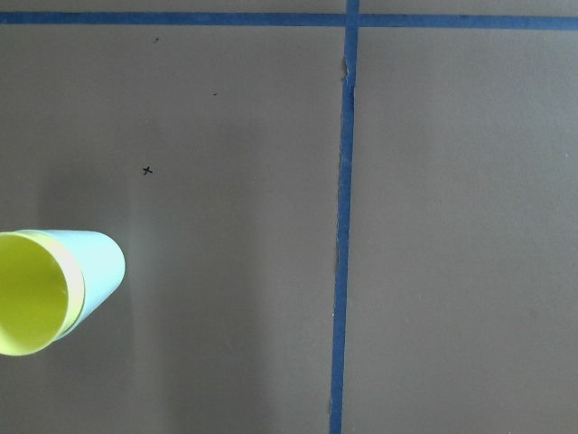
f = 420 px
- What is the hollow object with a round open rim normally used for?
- holding drinks
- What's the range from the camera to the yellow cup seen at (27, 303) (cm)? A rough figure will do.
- I'd estimate 31 centimeters.
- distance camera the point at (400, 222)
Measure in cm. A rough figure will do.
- Close to 34 centimeters.
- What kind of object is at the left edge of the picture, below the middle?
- a cup
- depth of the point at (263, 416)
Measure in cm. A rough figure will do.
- The point at (263, 416) sits about 36 centimeters away.
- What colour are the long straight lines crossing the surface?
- blue
